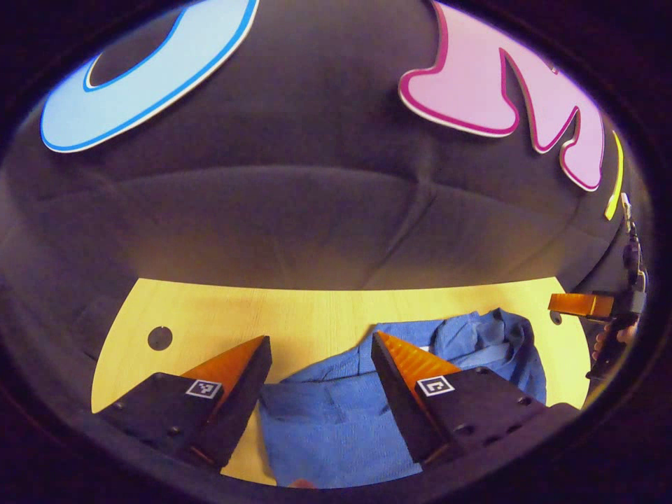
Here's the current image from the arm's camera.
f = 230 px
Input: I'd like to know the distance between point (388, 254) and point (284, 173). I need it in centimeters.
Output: approximately 17.7 cm
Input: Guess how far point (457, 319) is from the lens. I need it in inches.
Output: approximately 13.0 in
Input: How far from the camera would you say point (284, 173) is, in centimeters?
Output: approximately 17.6 cm
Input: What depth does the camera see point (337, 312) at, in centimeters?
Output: approximately 35.6 cm
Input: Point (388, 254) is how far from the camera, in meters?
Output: approximately 0.289 m
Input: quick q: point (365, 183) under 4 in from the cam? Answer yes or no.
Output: no
